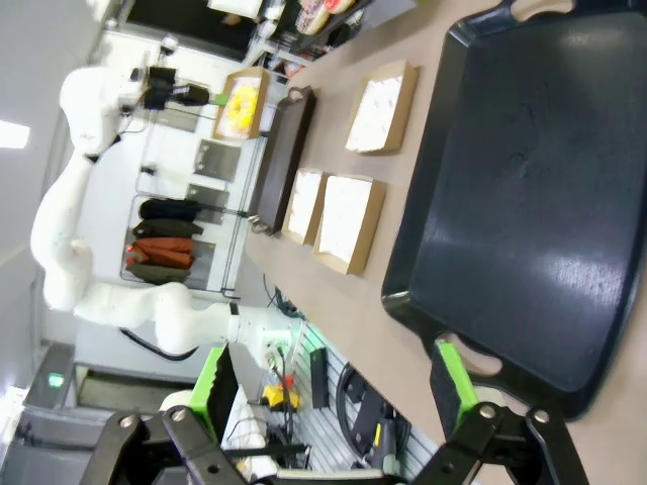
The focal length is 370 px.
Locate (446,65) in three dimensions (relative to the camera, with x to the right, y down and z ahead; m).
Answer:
(0.154, -0.236, 0.406)

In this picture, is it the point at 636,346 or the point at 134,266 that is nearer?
the point at 636,346

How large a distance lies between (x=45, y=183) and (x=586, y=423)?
13.725 feet

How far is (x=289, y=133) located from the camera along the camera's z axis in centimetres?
96.6

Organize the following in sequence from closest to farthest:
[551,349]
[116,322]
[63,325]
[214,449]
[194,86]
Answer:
[214,449], [551,349], [194,86], [116,322], [63,325]

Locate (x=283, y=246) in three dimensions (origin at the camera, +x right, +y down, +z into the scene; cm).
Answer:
(-9.6, -1.3, 86.2)

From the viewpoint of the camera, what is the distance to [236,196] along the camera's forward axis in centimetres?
423.6

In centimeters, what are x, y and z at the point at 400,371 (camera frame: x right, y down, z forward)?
(9.4, 14.7, 42.8)

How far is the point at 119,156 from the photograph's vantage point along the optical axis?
3.526 meters

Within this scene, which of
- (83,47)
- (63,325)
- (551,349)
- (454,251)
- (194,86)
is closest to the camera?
(551,349)

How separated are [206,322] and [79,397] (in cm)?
444.9

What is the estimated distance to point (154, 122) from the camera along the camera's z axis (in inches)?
142.40

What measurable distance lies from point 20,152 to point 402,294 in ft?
10.975

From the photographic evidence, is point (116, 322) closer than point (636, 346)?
No

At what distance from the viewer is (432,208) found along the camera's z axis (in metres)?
0.421

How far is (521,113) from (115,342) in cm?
478.3

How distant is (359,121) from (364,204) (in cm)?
16.6

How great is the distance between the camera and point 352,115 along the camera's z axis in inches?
24.00

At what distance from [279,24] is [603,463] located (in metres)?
3.100

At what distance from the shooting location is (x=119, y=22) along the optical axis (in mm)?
3097

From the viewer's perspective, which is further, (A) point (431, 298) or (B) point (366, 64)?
(B) point (366, 64)

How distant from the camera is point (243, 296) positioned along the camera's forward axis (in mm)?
4165

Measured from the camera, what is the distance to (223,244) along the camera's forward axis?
432.8 centimetres
